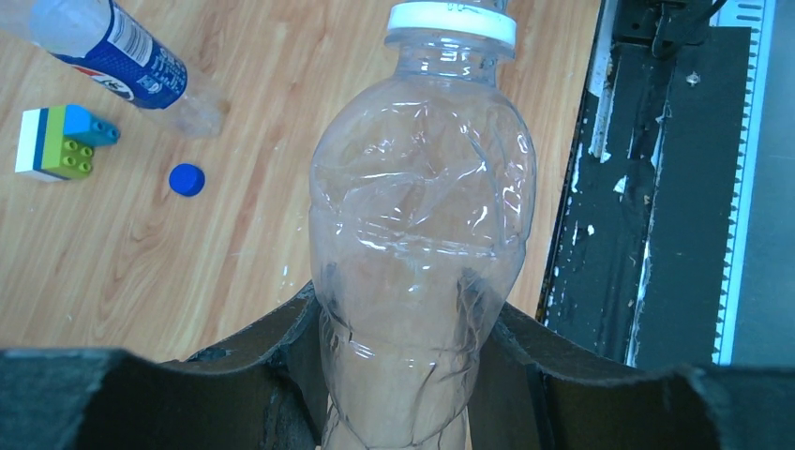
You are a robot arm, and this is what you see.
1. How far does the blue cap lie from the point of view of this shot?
373mm.
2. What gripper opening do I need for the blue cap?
31mm.
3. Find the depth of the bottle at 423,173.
87mm.
